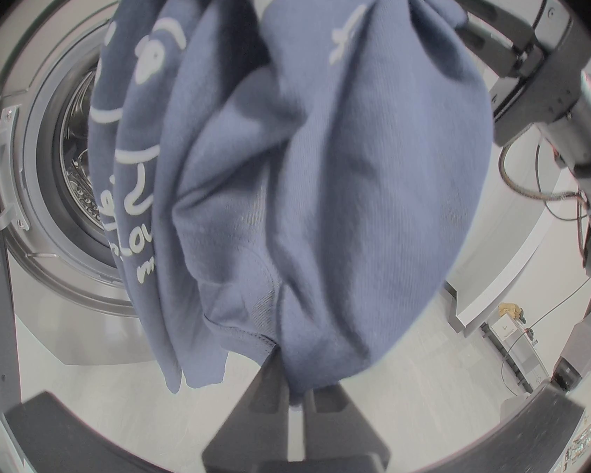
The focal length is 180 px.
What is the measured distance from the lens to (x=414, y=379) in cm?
59.1

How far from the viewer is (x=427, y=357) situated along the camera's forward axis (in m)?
0.75

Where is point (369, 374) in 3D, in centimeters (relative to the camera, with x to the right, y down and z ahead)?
(28.5, 52.3, 54.9)

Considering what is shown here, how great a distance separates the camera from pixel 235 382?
37.5 cm

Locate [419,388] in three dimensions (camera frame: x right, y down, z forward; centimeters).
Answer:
(57.2, 67.9, 55.4)

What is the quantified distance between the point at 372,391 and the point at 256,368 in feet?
1.44

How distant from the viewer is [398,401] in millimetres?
478

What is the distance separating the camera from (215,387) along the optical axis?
34.3 centimetres

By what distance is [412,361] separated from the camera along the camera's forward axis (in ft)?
2.26

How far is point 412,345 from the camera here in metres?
0.79

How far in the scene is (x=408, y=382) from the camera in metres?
0.57

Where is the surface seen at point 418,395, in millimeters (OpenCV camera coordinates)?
(545, 683, 521)

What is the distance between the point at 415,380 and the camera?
1.926 feet
